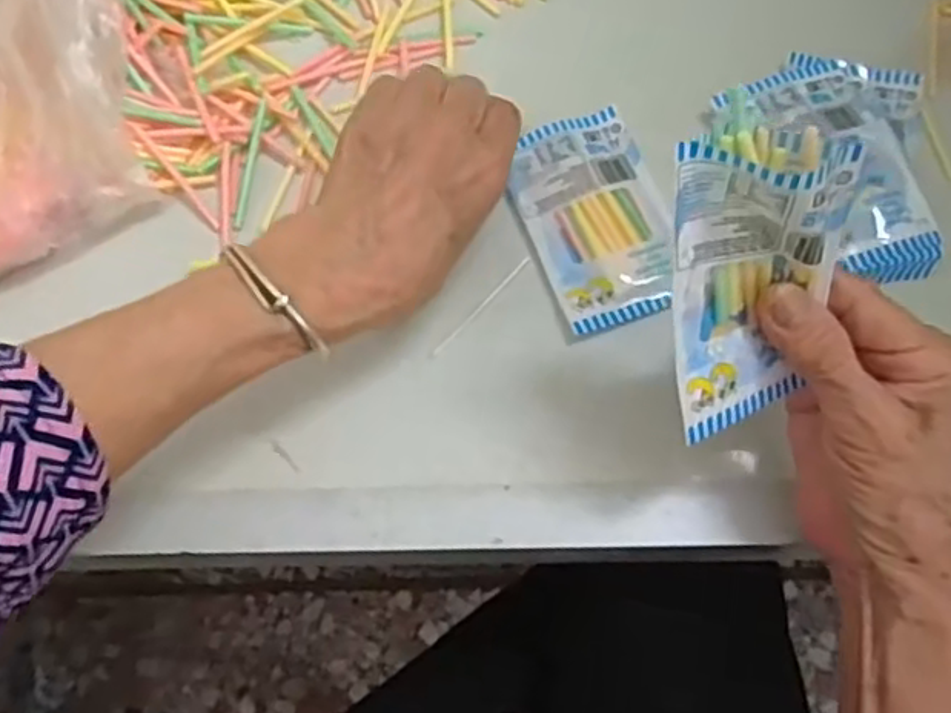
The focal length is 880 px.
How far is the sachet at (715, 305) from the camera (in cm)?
28.9
